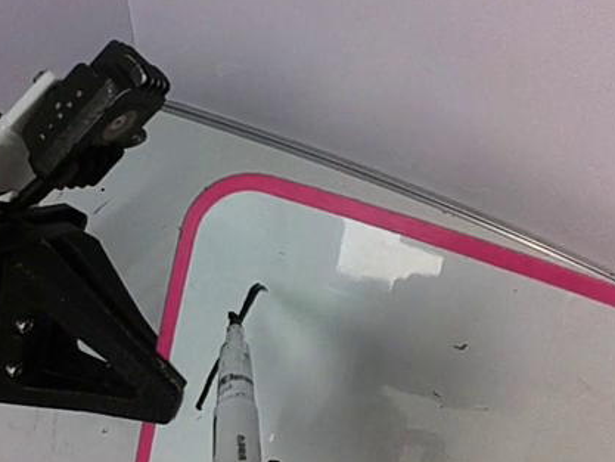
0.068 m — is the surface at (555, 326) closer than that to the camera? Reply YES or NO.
NO.
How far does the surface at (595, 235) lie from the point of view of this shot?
Around 0.491 m.
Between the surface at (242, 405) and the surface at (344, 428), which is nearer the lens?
The surface at (242, 405).
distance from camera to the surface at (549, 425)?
Around 0.137 m.
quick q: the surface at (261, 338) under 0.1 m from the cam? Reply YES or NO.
NO.
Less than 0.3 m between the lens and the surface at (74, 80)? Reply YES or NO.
YES.
